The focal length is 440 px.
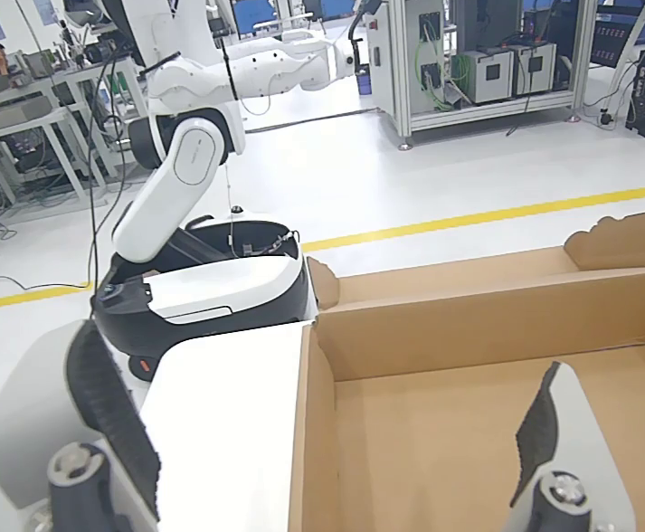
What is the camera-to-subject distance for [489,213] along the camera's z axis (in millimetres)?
2118

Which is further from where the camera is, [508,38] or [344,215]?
[508,38]

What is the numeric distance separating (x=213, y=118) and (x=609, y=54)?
288.0 centimetres

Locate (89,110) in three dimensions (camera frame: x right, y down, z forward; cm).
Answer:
(-174.6, -115.5, 338.9)

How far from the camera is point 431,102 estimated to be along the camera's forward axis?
3036 millimetres

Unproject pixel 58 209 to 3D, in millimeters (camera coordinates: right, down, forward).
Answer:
(-1928, -416, 3198)

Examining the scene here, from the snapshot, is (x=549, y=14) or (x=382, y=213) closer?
(x=382, y=213)

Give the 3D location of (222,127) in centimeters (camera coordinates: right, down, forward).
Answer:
(-27.6, -38.0, 126.9)

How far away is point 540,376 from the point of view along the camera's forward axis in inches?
13.61

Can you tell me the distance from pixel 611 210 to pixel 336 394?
2096 mm

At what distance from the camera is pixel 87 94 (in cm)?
341.0

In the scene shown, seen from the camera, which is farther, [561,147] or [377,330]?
[561,147]

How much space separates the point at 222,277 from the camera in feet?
4.46

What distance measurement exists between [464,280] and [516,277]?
0.07 metres

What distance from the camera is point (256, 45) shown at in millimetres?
1130

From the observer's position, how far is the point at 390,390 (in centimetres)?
36.1

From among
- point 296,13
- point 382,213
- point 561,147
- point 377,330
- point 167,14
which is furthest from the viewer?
point 296,13

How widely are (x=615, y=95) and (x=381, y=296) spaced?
3.29 m

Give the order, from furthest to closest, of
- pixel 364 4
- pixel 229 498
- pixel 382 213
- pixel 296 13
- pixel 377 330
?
pixel 296 13
pixel 364 4
pixel 382 213
pixel 377 330
pixel 229 498

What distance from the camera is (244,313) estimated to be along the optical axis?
1289 millimetres

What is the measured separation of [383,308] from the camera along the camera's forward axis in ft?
1.20

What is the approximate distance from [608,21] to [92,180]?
3.75 meters

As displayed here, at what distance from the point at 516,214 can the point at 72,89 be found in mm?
3175
